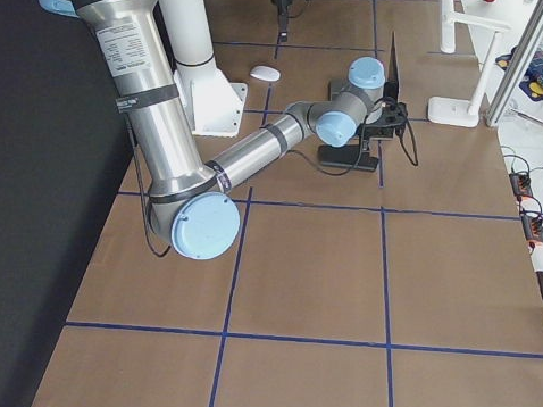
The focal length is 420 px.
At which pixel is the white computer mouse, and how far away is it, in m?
(262, 72), 1.578 m
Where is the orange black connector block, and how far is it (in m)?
(531, 209), 1.362 m
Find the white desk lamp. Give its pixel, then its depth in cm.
(456, 111), 145.2 cm
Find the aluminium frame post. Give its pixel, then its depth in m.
(493, 117), 1.413 m
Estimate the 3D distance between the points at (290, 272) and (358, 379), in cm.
31.8
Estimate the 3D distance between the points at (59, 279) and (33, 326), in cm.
14.9
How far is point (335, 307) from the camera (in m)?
1.064
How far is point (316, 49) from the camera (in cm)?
170.4
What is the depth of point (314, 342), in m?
1.011
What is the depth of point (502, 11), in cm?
207.0
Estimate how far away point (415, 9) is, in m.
1.879
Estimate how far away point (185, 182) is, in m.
0.665
